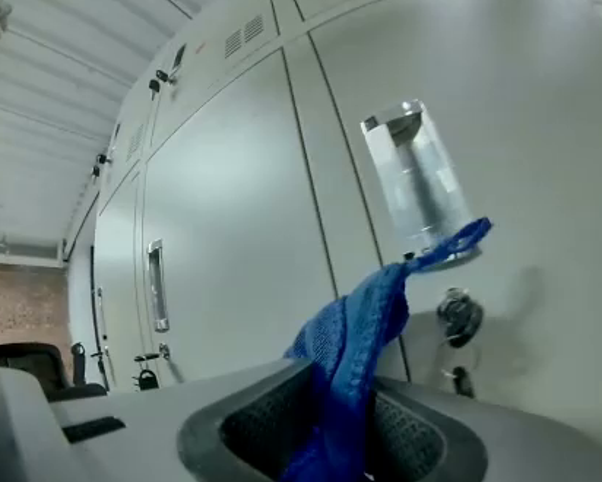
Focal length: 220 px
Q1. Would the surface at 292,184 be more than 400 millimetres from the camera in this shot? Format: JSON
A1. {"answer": false}

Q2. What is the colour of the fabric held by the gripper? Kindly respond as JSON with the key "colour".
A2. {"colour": "blue"}

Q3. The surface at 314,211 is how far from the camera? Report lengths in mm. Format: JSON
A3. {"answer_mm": 147}

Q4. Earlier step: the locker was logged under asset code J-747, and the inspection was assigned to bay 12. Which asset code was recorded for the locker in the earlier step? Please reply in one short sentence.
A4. The locker was logged under asset code J-747.

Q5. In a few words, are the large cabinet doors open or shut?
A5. They are shut.

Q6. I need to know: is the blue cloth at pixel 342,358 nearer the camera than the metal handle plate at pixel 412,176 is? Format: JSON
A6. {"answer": true}

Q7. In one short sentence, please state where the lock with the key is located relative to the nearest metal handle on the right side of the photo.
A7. The lock with the key is below the metal handle.

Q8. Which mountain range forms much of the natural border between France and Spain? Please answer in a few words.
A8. The Pyrenees

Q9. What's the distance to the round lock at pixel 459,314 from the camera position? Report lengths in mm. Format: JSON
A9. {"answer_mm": 93}

